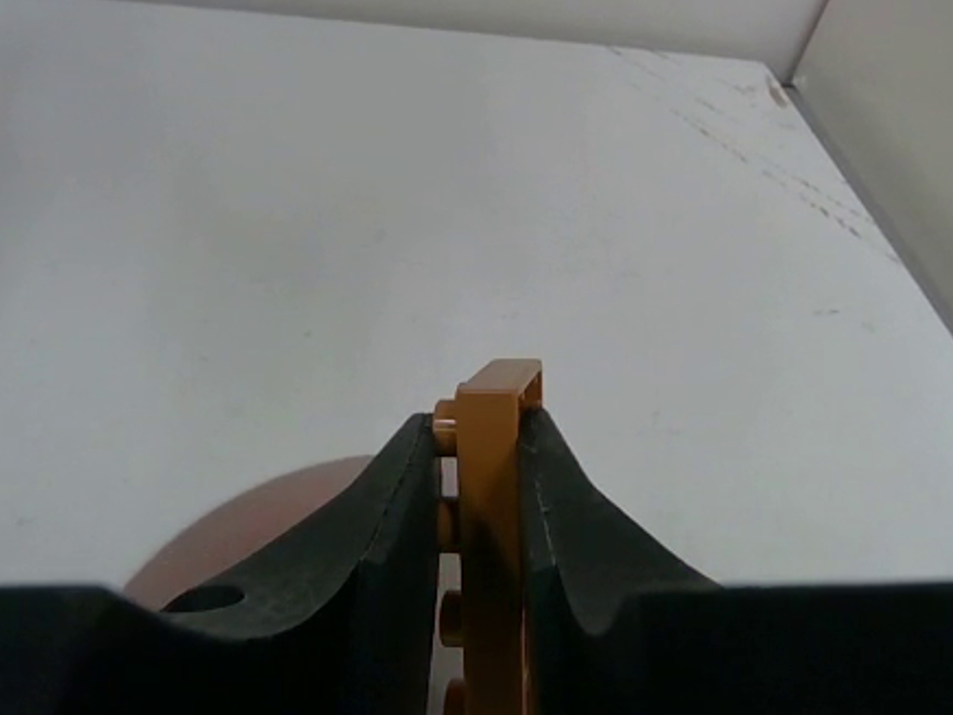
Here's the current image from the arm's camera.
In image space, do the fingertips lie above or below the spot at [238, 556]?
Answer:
The fingertips appear above the spot at [238, 556] in the image.
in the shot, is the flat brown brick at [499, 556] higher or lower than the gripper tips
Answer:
In the shot, the flat brown brick at [499, 556] appears lower than the gripper tips.
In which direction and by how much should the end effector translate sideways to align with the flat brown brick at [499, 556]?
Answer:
Approximately 3 mm right.
